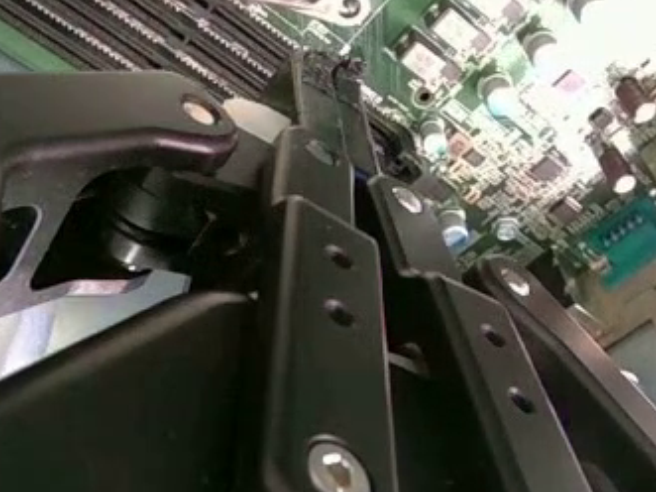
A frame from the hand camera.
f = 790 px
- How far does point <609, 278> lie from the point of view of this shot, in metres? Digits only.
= 0.25
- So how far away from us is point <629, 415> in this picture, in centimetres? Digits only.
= 12
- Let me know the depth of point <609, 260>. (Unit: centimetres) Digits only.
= 25
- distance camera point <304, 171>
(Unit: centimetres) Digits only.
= 13
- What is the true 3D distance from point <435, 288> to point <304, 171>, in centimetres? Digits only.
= 3
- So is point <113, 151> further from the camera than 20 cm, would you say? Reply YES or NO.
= NO
